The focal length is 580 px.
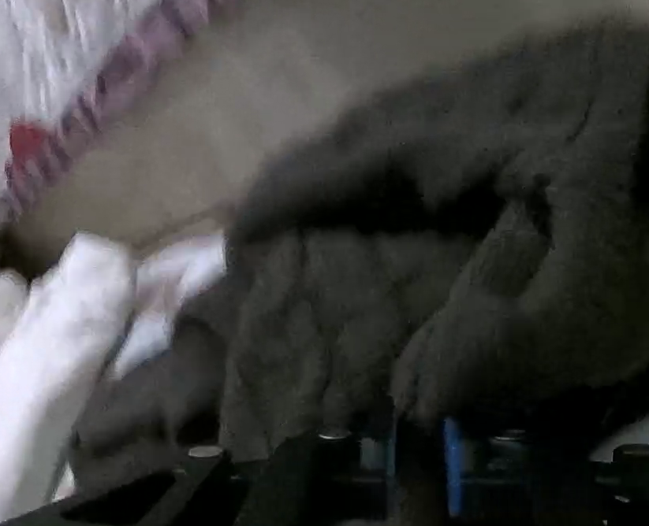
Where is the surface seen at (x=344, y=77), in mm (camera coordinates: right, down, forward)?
(13, -145, 446)

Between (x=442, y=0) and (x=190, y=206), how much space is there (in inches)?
14.45

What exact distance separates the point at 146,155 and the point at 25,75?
0.174m

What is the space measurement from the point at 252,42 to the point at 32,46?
0.265 m

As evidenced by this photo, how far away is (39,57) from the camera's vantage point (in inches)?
21.05

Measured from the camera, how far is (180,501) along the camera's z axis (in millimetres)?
74

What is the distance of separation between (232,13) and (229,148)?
0.484 feet

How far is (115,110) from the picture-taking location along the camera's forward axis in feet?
1.805

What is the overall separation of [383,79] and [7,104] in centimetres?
46.8

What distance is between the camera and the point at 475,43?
0.386 metres

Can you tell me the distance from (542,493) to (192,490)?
4.9 centimetres

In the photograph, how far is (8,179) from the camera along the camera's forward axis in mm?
739

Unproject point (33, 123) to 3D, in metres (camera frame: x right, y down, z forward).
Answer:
(-0.348, -0.162, 0.620)

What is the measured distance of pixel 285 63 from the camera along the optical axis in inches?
17.86

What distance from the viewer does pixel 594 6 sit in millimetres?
330

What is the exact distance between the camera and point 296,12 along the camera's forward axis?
1.355ft

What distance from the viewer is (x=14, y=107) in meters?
0.613

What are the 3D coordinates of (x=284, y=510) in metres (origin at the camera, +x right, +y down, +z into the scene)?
(-0.006, 0.032, 0.071)
